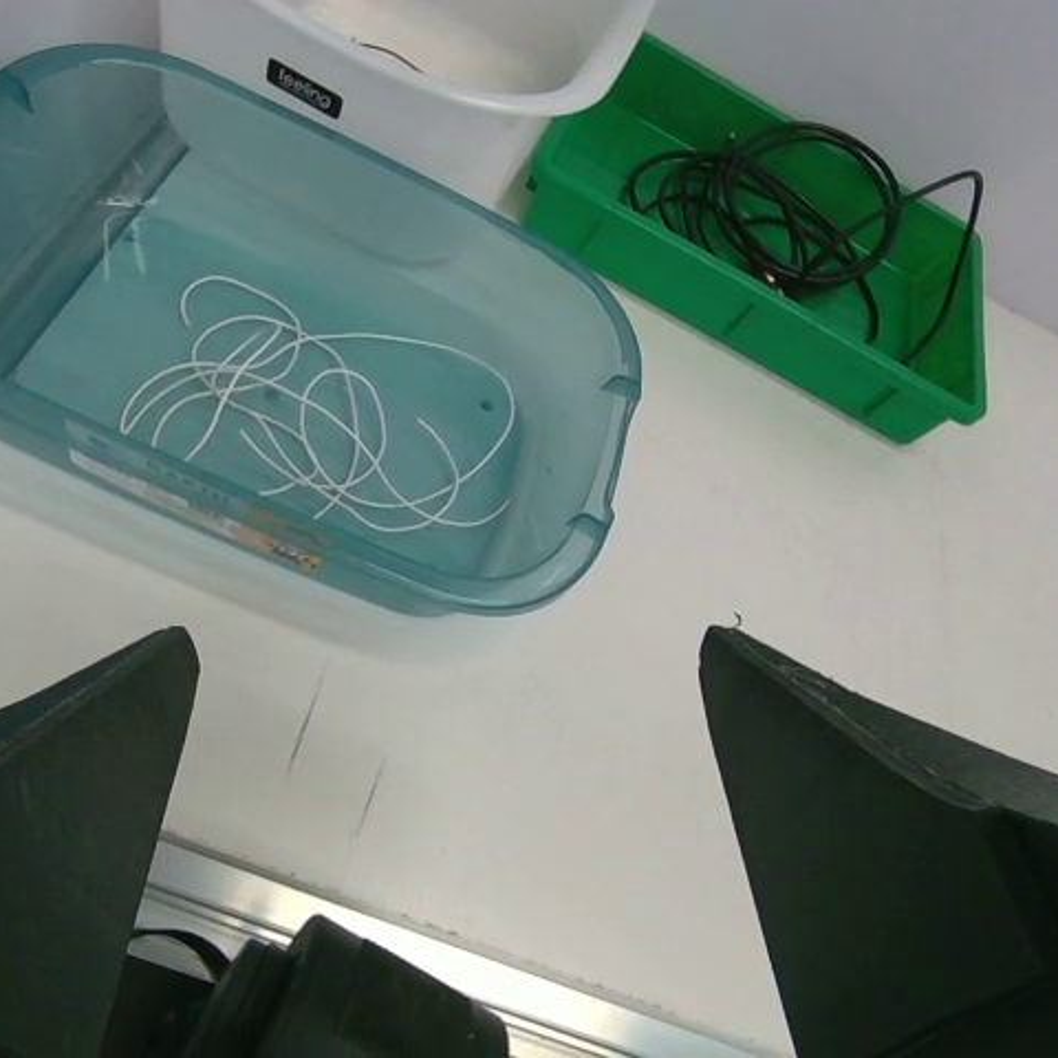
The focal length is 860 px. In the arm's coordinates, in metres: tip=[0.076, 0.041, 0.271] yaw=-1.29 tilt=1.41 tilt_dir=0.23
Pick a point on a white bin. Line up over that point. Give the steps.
White bin: pixel (452, 87)
Going straight down, the gripper lands at: (235, 883)
Error right in the image ≈ 0.052 m
Error up in the image ≈ 0.368 m
Image right, in the arm's axes = (cos(yaw), sin(yaw)) = (cos(-1.29), sin(-1.29)) = (0.277, -0.961)
Image up, in the arm's axes = (-sin(yaw), cos(yaw)) = (0.961, 0.277)
Move = error right × image right + error up × image up = 0.052 × (0.277, -0.961) + 0.368 × (0.961, 0.277) = (0.368, 0.052) m
Target = tip + move = (0.076, 0.041) + (0.368, 0.052) = (0.444, 0.093) m
Distance to move = √(0.368² + 0.052²) = 0.372 m
Lined up to begin with (within 0.02 m)? 0.372 ≥ 0.02, so no
